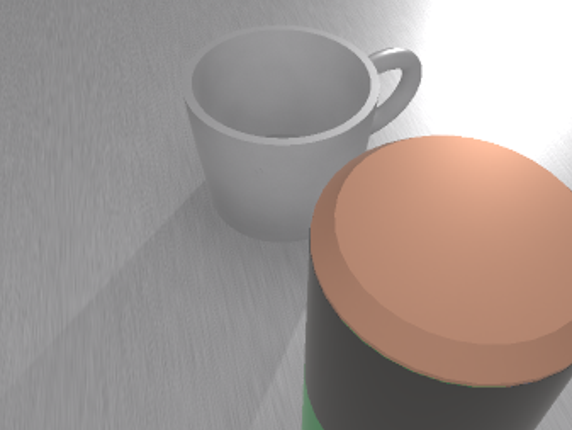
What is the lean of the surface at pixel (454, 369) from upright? 44°.
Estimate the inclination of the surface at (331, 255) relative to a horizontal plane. 44°.
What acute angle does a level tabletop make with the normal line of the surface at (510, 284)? 90°.
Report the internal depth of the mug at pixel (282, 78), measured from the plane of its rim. 6 centimeters.
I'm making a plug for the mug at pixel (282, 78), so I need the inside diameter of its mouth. 7 centimeters.
